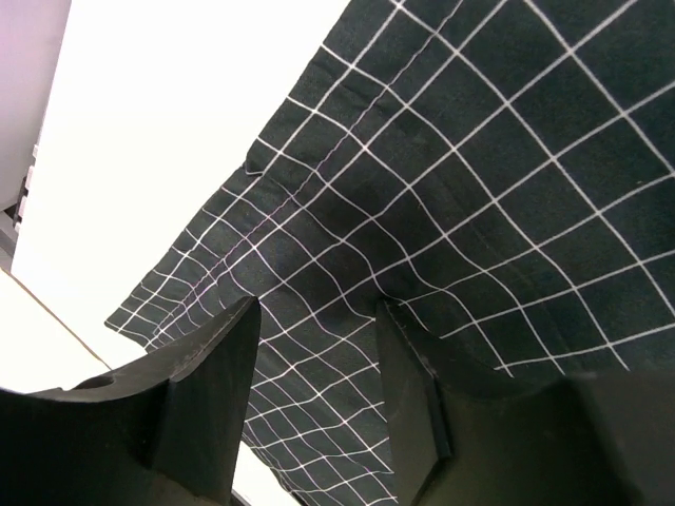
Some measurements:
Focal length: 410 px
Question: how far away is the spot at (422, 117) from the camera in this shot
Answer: 104 mm

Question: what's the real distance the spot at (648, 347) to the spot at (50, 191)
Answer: 248 mm

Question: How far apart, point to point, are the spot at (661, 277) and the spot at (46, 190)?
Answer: 247 mm

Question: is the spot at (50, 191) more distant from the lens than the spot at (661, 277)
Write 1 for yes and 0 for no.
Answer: 1

